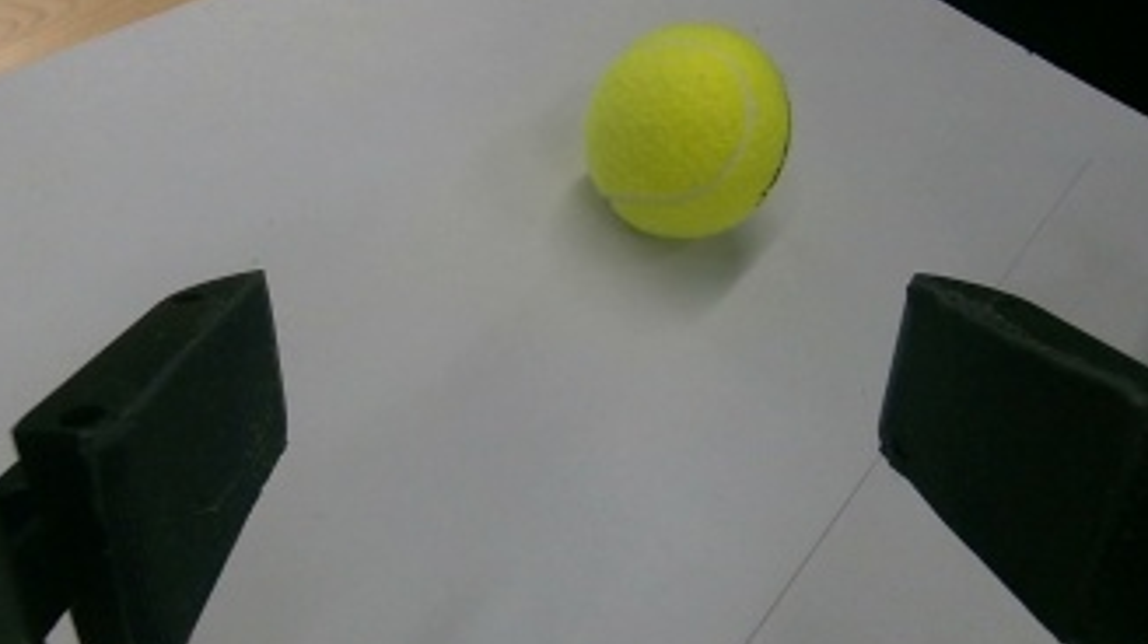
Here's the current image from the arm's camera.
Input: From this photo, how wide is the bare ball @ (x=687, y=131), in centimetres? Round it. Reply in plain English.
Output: Around 6 cm, I'd say.
